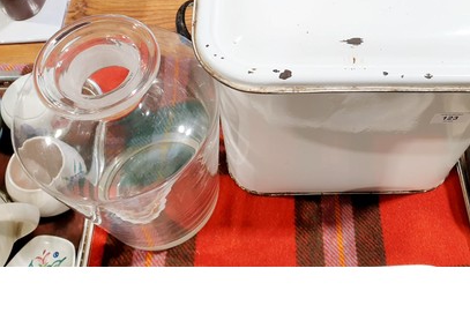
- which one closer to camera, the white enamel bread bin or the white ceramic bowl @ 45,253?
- Pretty sure it's the white enamel bread bin.
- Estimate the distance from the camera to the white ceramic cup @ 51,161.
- It's roughly 818 mm from the lens.
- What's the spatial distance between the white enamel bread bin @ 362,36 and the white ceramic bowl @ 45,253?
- Around 439 mm.
